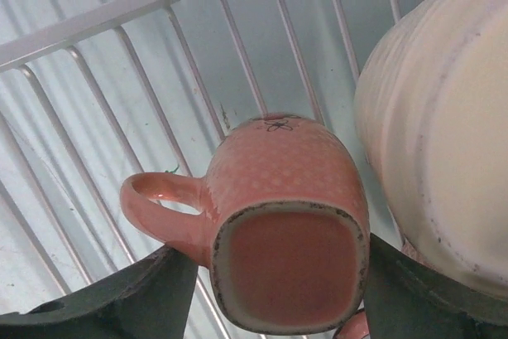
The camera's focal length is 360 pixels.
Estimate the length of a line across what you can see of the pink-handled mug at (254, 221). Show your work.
True size ≈ 7.0 cm
Edge pixels: (219, 146), (306, 332)
Size in the image = √((306 − 219)² + (332 − 146)²) = 205 px
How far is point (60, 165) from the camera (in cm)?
22.0
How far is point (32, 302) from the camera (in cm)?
25.1
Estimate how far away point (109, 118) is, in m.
0.21
